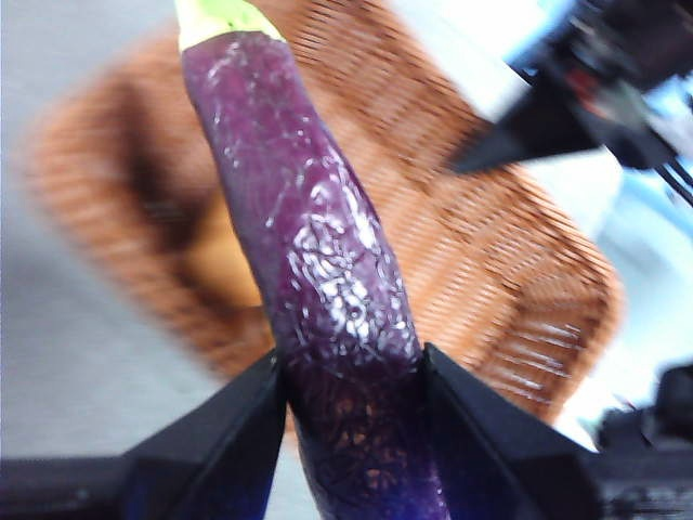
Q1. Does the brown wicker basket near x=487, y=249 lie beyond 20 cm of the camera? (yes/no)
A1. Yes

Q2. depth check: the spot at x=603, y=332 vs the long glossy purple eggplant near x=314, y=249, which is farther
A2. The spot at x=603, y=332

Q3. how far between the brown wicker basket near x=487, y=249 and the long glossy purple eggplant near x=314, y=249
Use centimetres.
A3. Approximately 28.2 cm

Q4. From this vantage point, how far off is the spot at x=309, y=241 (centimetres)?
A4. Approximately 11.4 cm

Q5. What is the range offset of the spot at x=278, y=121 behind the spot at x=121, y=477 (centimetres)?
A5. Approximately 5.5 cm

Q6. Given 69 cm, is the spot at x=566, y=243 nearer the camera than that? (yes/no)
A6. Yes

Q7. What distance separates the spot at x=353, y=492 from the camera (centimetres)?
A7. Approximately 11.9 cm

